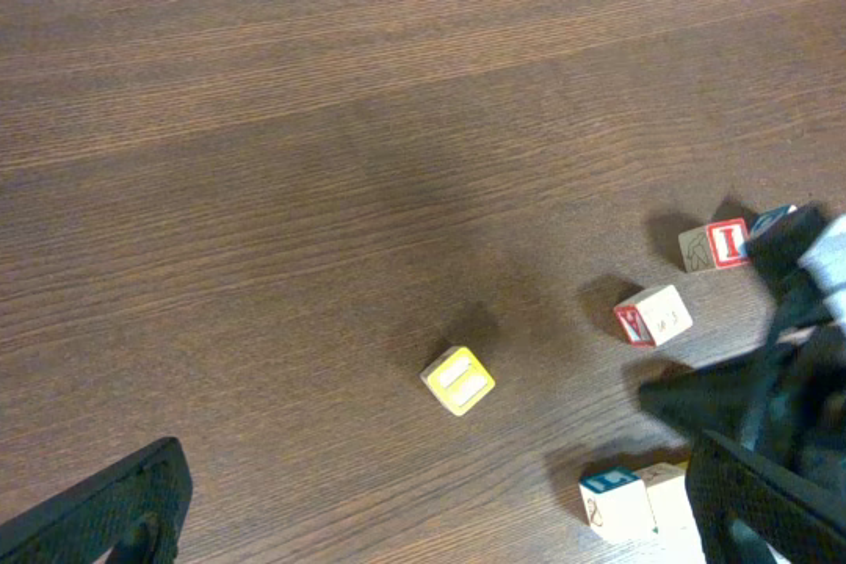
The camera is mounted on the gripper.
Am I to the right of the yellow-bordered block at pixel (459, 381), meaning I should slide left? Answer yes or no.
no
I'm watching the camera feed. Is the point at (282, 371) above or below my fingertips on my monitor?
above
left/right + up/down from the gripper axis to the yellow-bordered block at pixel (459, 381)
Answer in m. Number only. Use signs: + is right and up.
[0.010, -0.107]
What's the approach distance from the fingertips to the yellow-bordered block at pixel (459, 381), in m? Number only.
0.167
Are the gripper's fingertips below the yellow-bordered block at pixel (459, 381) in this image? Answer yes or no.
yes
